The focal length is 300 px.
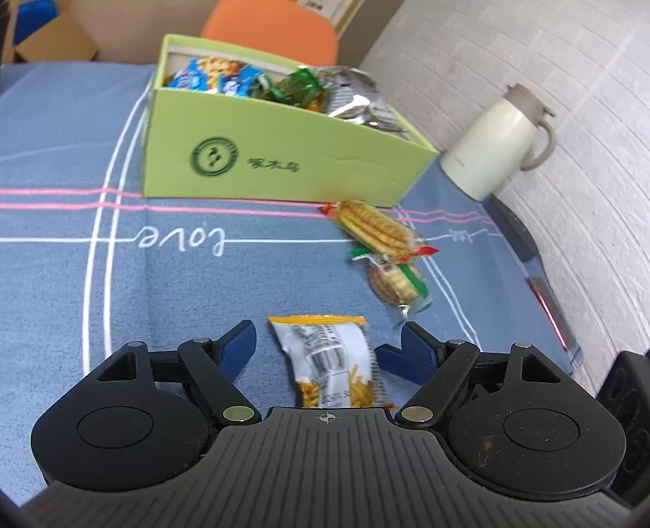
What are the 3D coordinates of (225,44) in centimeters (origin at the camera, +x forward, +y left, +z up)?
(25.8, 11.8, 23.1)

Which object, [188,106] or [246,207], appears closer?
[188,106]

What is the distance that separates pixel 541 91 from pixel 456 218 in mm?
434

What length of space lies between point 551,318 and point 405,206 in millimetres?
340

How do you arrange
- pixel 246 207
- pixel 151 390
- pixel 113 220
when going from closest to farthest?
pixel 151 390 → pixel 113 220 → pixel 246 207

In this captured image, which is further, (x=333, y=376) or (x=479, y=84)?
(x=479, y=84)

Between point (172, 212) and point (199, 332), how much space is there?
0.099 metres

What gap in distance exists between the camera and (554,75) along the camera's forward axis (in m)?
0.463

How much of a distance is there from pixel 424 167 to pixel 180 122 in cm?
25.9

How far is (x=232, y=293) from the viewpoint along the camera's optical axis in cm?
19.1

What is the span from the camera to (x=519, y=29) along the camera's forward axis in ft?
1.656

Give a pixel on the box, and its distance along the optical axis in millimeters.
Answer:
(284, 159), 237 millimeters

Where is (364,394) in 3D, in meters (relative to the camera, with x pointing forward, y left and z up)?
(0.153, -0.018, -0.077)

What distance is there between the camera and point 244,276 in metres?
0.204

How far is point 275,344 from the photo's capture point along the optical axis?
0.183 meters

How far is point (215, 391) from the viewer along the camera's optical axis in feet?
0.224

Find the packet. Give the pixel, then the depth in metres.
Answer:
(331,362), 0.153 metres

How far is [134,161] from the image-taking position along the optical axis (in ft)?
0.698

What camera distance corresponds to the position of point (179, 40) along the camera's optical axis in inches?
8.89
